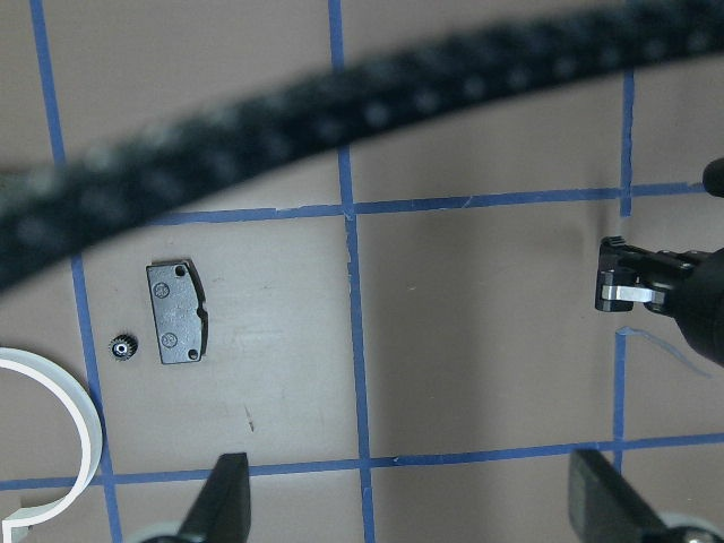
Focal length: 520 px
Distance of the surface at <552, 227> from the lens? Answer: about 0.464 m
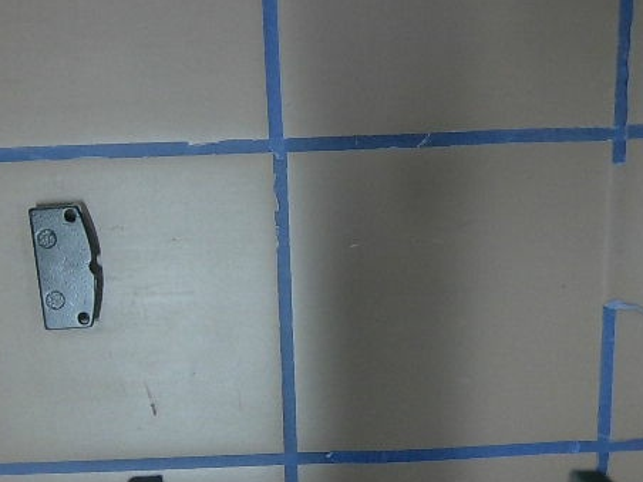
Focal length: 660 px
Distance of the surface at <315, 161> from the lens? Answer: about 0.471 m
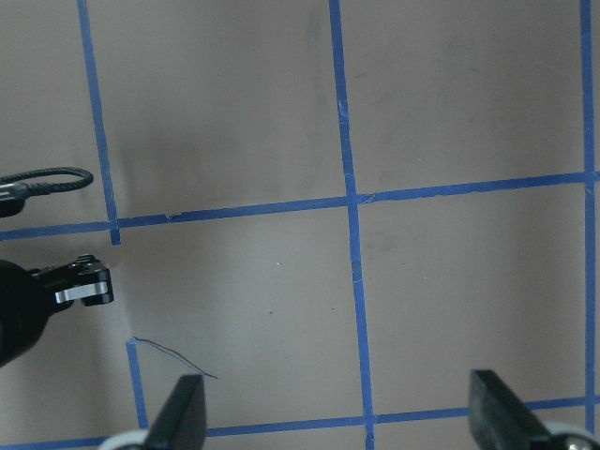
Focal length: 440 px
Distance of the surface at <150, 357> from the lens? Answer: about 0.470 m
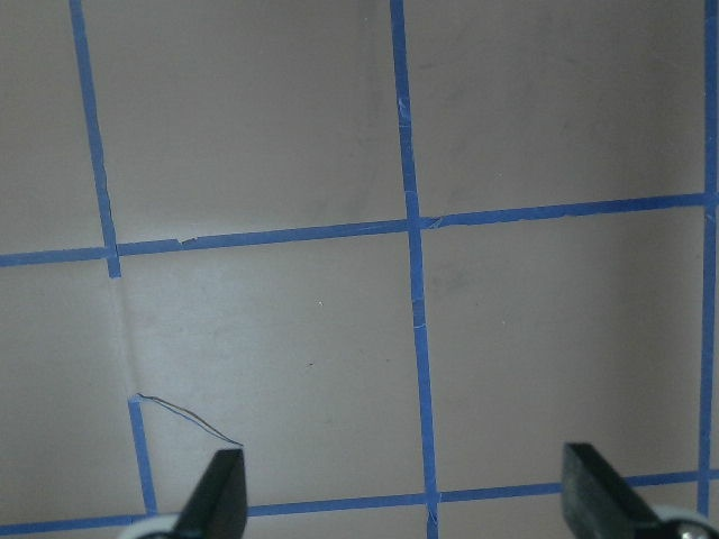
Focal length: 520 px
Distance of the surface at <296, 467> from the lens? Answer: about 0.455 m
